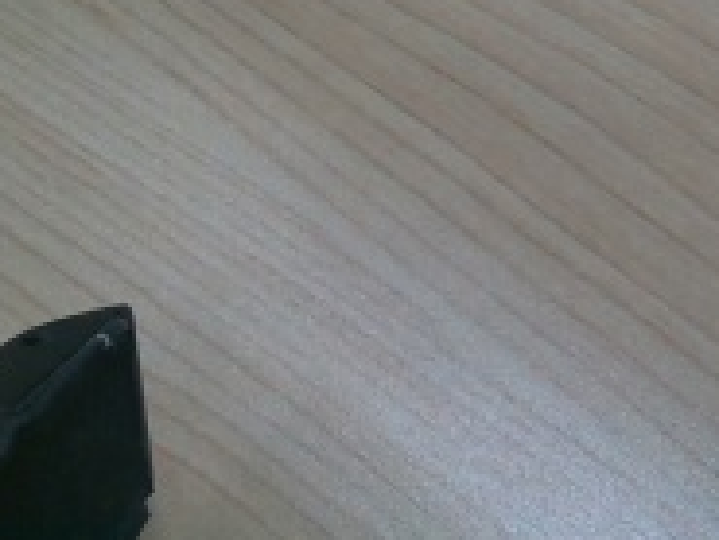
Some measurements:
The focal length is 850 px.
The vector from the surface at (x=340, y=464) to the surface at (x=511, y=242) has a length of 41 millimetres.
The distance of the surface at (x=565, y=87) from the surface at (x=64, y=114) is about 83 millimetres.
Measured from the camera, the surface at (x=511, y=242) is 125 millimetres away.
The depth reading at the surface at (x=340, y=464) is 110 millimetres.
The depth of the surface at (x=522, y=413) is 111 millimetres.
